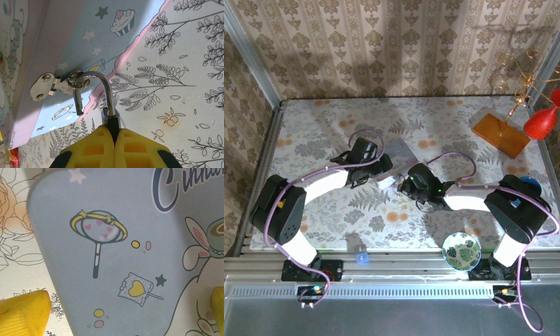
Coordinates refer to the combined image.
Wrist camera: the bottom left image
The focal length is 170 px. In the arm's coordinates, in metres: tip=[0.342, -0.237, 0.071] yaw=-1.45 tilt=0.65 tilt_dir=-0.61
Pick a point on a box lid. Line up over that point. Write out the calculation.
Box lid: pixel (116, 194)
Going straight down, the gripper lands at: (129, 297)
Offset right in the picture ≈ -0.015 m
Offset up in the picture ≈ 0.050 m
Picture right, in the arm's axes = (cos(yaw), sin(yaw)) = (cos(-1.45), sin(-1.45)) = (0.121, -0.993)
Picture up, in the arm's axes = (-sin(yaw), cos(yaw)) = (0.993, 0.121)
Move = offset right × picture right + offset up × picture up = -0.015 × (0.121, -0.993) + 0.050 × (0.993, 0.121) = (0.048, 0.021) m
Goal = tip + move = (0.342, -0.237) + (0.048, 0.021) = (0.390, -0.216) m
Distance to move = √(0.048² + 0.021²) = 0.052 m
Lined up before the move (within 0.02 m)? 0.052 ≥ 0.02, so no
